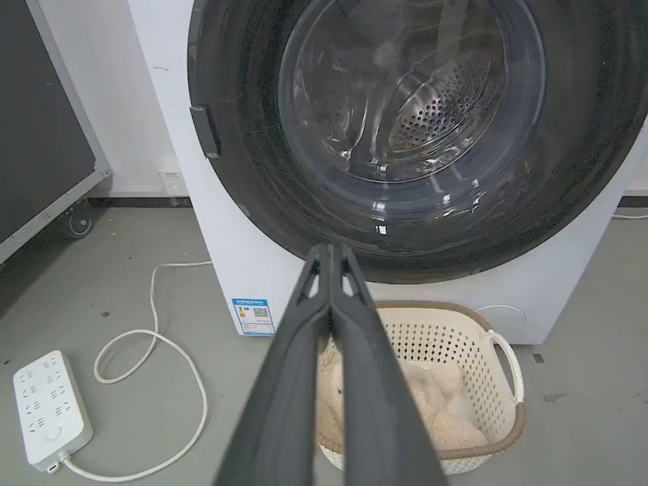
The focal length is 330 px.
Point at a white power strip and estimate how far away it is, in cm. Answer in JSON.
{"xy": [55, 424], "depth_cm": 56.3}
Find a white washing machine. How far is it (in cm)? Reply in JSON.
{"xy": [421, 129], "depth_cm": 44.1}
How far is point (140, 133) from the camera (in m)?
1.04
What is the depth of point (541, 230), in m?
0.41
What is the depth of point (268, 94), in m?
0.40
